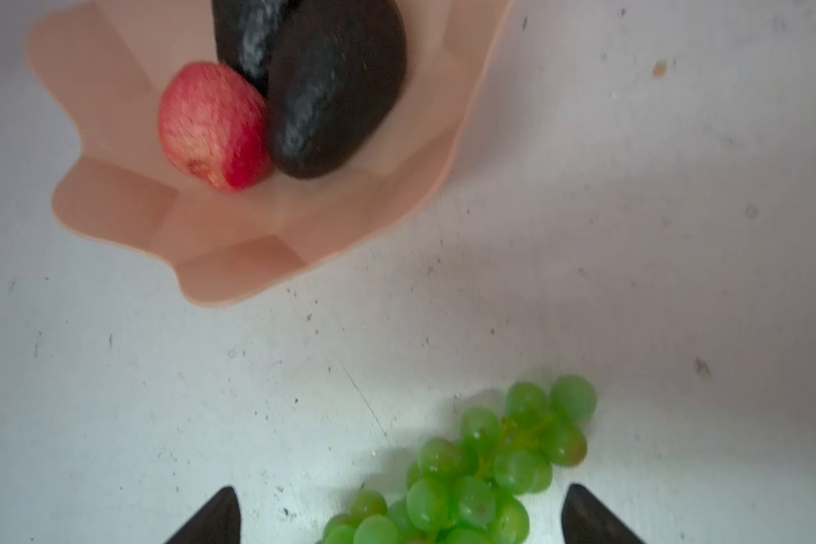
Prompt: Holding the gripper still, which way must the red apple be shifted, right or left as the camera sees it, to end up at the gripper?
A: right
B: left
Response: A

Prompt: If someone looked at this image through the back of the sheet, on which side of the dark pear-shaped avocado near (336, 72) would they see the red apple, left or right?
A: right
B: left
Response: A

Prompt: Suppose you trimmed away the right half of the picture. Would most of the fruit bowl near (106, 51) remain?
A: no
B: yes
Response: B

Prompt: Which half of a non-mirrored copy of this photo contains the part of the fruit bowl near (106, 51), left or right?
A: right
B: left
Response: B

